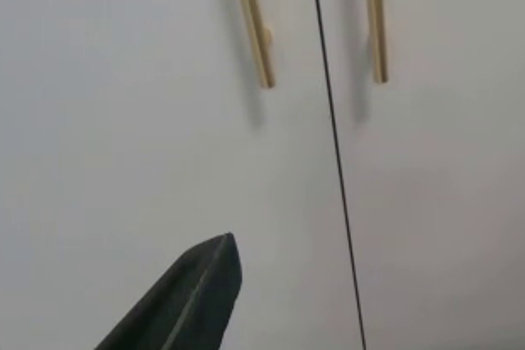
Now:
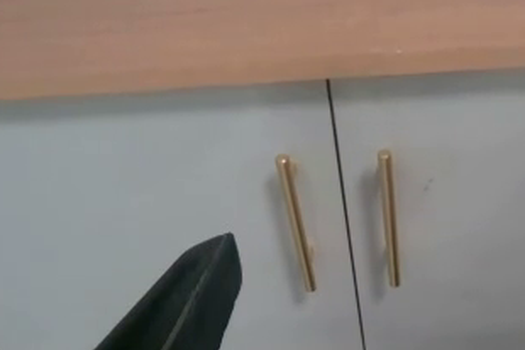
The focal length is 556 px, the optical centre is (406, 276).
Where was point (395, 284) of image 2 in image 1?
[382, 84]
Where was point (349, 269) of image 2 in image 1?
[320, 62]
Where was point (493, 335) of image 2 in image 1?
[509, 186]
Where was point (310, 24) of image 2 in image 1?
out of view
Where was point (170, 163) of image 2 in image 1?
out of view
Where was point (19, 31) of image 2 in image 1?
out of view
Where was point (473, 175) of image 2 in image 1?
out of view
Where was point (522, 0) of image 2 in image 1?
out of view
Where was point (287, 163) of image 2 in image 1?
out of view
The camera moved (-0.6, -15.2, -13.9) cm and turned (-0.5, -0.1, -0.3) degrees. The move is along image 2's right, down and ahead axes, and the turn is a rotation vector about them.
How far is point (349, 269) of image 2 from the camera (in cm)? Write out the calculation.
Match in image 1: (320, 62)
Lens distortion: small
Corrected for the turn = (320, 62) rotated by (0.5, 0.1, 0.3) degrees = (322, 56)
Shift in y = 56 - 269 = -213 px
Pixels from centre = 56 - 276 = -220 px
Depth = (focal length * move down - pixels from centre * move ahead) / shift = (556 * (-15.2) - (-220) * (-13.9)) / (-213) = (-8451.2 - 3058) / (-213) = -11509.2 / (-213) = 54.0 cm
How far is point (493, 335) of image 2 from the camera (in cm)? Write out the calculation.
Match in image 1: (509, 186)
Lens distortion: small
Corrected for the turn = (509, 186) rotated by (0.5, 0.1, 0.3) degrees = (511, 182)
Shift in y = 182 - 335 = -153 px
Pixels from centre = 182 - 276 = -94 px
Depth = (focal length * move down - pixels from centre * move ahead) / shift = (556 * (-15.2) - (-94) * (-13.9)) / (-153) = (-8451.2 - 1306.6) / (-153) = -9757.8 / (-153) = 63.8 cm
